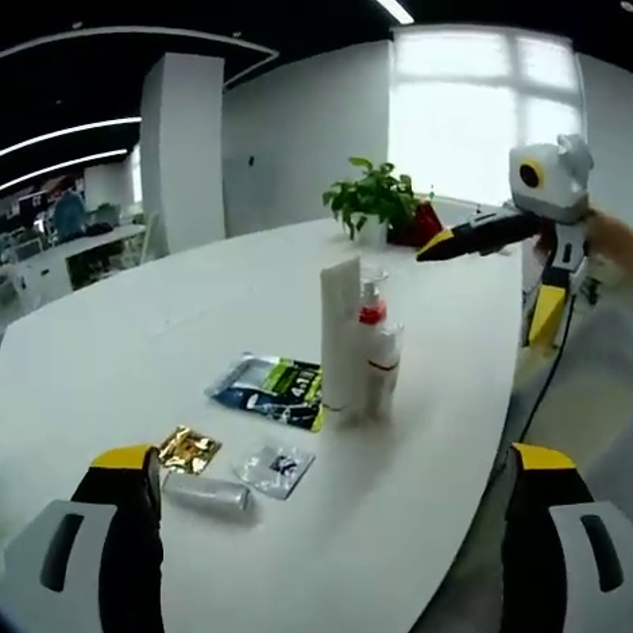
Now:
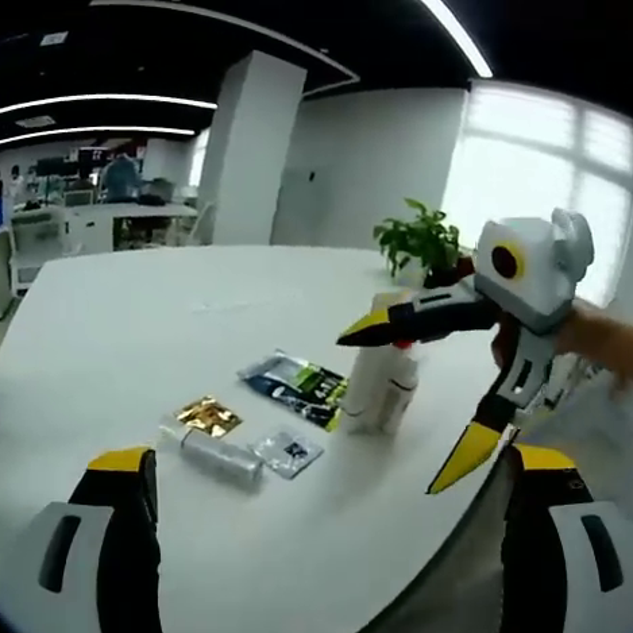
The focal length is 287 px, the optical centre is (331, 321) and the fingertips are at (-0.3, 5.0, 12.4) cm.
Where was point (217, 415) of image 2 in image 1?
[194, 445]
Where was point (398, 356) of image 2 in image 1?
[371, 334]
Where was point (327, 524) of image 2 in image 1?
[335, 539]
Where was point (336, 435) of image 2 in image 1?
[325, 434]
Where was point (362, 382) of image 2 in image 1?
[338, 372]
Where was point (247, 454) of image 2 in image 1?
[232, 484]
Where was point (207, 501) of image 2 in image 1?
[200, 545]
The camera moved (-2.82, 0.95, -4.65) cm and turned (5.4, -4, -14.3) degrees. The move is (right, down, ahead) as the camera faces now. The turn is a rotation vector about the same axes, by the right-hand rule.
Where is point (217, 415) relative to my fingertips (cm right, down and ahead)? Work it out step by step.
Match in image 1: (194, 445)
Lens distortion: too large to triangulate
Depth by eye ≈ 32.1 cm
Right of the camera ≈ -14.0 cm
Down from the camera ≈ 11.5 cm
Offset = (right, down, depth) − fingertips = (-14.0, 11.5, 32.1) − (-0.3, 5.0, 12.4) = (-13.7, 6.5, 19.7) cm
Between the fingers? no
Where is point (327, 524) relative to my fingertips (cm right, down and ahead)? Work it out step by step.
Match in image 1: (335, 539)
Lens distortion: too large to triangulate
Depth by eye ≈ 22.3 cm
Right of the camera ≈ -0.4 cm
Down from the camera ≈ 19.3 cm
Offset = (right, down, depth) − fingertips = (-0.4, 19.3, 22.3) − (-0.3, 5.0, 12.4) = (-0.1, 14.3, 9.9) cm
Between the fingers? no
